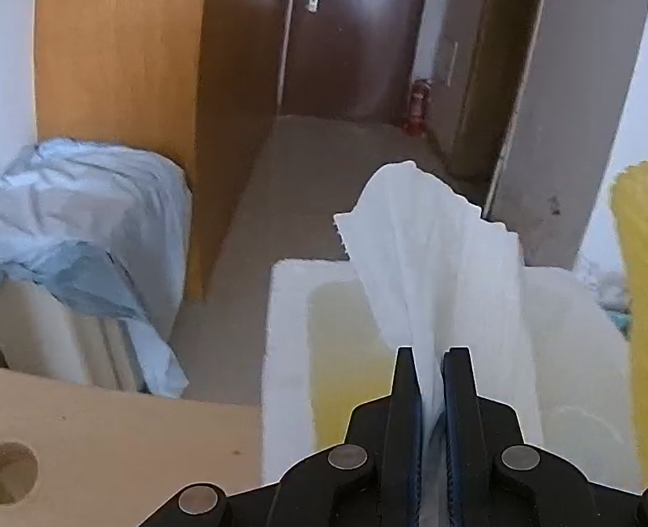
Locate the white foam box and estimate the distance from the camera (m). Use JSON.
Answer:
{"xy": [287, 351], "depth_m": 0.202}

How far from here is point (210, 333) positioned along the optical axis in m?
1.60

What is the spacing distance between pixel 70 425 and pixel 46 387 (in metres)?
0.05

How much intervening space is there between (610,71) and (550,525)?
1.65 meters

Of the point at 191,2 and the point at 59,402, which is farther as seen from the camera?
the point at 191,2

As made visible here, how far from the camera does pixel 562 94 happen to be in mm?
1601

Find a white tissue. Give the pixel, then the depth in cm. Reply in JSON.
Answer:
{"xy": [428, 257], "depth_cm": 13.6}

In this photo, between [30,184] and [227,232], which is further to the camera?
[227,232]

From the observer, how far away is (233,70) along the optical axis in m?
1.82

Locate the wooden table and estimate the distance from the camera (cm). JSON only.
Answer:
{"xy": [114, 477], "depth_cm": 30.7}

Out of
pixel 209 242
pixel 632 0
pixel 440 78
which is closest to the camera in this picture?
pixel 632 0

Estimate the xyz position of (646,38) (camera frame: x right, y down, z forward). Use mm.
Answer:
(934, -683, 1090)

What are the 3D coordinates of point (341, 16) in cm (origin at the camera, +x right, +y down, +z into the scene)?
(6.7, -193.6, 346.3)

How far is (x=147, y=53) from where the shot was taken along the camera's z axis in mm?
1276

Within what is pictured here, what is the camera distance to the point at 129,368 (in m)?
1.24

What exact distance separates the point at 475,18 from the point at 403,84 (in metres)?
1.15

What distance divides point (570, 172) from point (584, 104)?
25.6 centimetres

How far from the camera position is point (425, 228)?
0.469 feet

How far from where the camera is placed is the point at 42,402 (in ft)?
1.16

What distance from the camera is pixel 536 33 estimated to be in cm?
182.0
